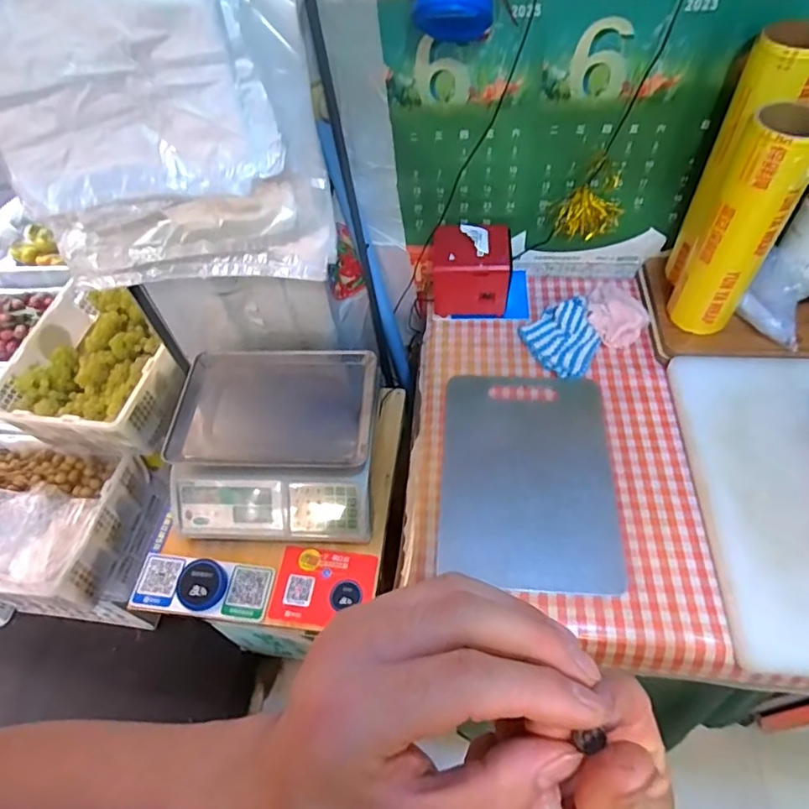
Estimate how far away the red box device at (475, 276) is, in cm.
95.0
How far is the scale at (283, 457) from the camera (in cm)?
98.4
